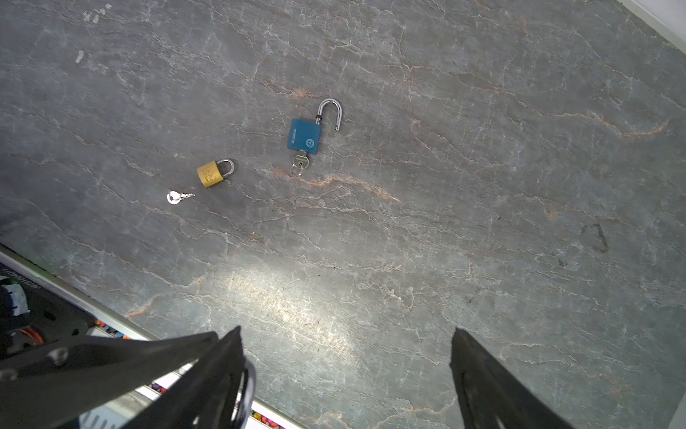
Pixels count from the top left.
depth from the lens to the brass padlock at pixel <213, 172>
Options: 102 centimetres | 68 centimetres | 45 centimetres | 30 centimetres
30 centimetres
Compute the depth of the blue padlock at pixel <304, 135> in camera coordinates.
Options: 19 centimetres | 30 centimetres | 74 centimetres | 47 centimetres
30 centimetres
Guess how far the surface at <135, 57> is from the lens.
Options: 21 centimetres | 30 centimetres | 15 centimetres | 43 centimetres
30 centimetres
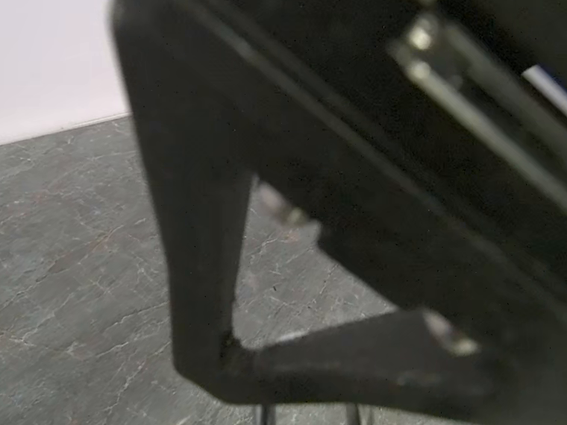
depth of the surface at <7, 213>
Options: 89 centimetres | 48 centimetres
48 centimetres
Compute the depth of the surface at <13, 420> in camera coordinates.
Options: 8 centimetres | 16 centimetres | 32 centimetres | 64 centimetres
32 centimetres
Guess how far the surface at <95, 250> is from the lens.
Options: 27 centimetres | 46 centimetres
46 centimetres
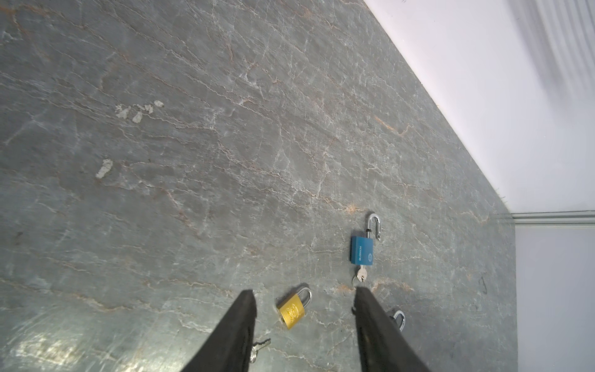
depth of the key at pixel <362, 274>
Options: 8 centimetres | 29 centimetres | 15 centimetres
29 centimetres
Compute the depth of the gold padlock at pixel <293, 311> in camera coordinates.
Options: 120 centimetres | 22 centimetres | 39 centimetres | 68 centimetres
22 centimetres
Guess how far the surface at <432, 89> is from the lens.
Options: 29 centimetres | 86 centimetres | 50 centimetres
50 centimetres
